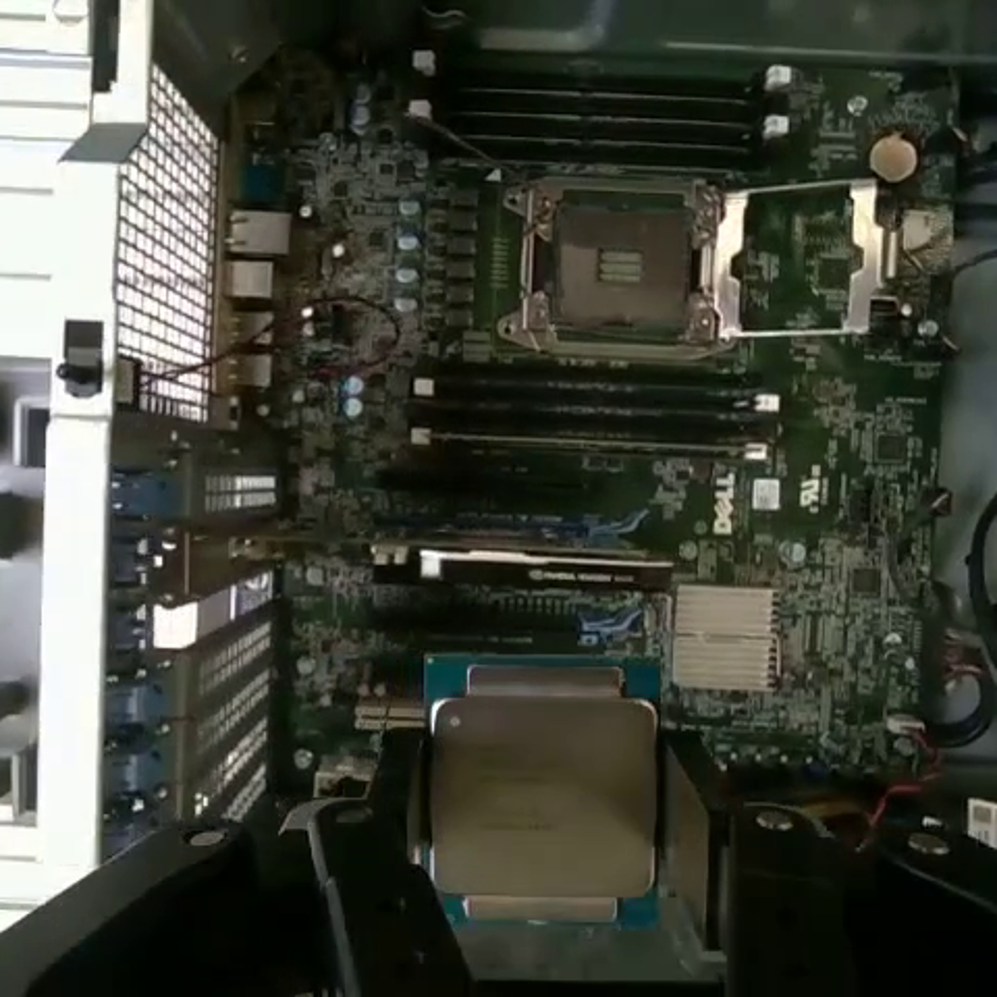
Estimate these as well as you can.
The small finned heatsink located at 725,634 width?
Looks like 4.5 cm.
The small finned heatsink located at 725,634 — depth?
Roughly 35.7 cm from the viewpoint.
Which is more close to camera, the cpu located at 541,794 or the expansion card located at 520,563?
The cpu is the nearer one.
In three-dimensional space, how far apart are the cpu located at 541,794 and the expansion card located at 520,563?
roughly 13.9 cm
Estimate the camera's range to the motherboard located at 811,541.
Estimated at 36.1 cm.
